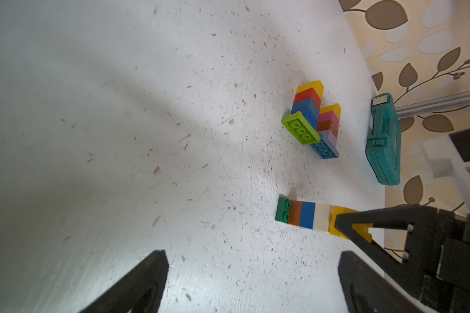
Operator: How far does the hand need to go straight ahead to be even with the blue brick at (308,206)?
[A] 0.11 m
[B] 0.21 m
[C] 0.06 m
Robot: A
Operator: Is my end effector aligned on the blue brick at (308,206) inside 0.04 m?
[A] No
[B] Yes
Robot: A
Operator: From the gripper's perspective, how far above or below its aim is the yellow brick at (315,84)?
[A] 0.06 m down
[B] 0.06 m up
Robot: B
Operator: can u tell if the yellow brick at (315,84) is left or right of gripper
[A] left
[B] right
Robot: B
Operator: How far does the TCP still need to travel forward to reach the level of the yellow brick at (315,84)?
[A] 0.25 m
[B] 0.50 m
[C] 0.06 m
[D] 0.12 m
Robot: A
